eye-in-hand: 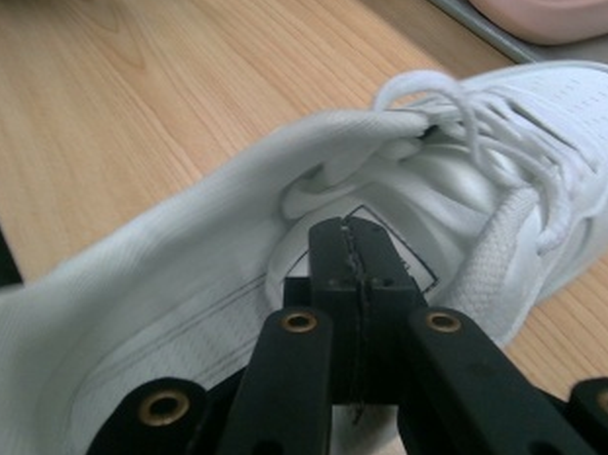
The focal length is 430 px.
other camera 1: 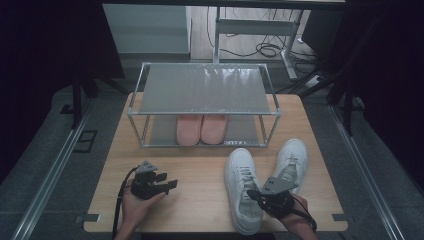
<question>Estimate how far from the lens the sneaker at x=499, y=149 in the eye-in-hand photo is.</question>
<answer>142 mm.</answer>
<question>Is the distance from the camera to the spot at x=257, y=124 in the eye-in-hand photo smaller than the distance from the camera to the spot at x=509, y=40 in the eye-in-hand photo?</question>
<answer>Yes.</answer>
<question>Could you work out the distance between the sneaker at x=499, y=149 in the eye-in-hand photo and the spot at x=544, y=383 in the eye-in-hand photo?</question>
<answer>100 mm.</answer>
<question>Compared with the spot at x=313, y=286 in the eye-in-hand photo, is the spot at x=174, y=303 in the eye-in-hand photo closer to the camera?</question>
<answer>No.</answer>
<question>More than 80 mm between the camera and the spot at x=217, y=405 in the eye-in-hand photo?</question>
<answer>No.</answer>
